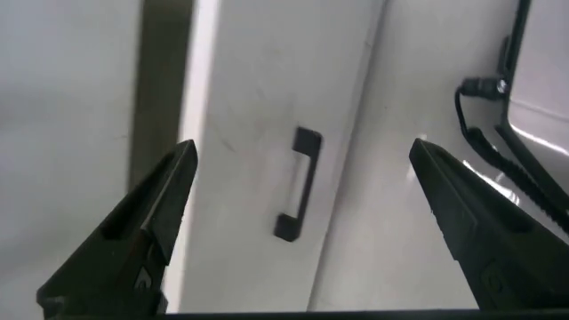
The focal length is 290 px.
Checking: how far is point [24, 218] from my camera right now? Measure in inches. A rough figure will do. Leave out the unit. 6
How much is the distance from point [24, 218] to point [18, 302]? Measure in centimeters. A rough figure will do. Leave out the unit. 5
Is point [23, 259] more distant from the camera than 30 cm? no
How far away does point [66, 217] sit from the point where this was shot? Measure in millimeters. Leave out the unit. 169
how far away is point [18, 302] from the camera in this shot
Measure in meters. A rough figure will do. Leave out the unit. 0.16
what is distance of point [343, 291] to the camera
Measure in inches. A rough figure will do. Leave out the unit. 28
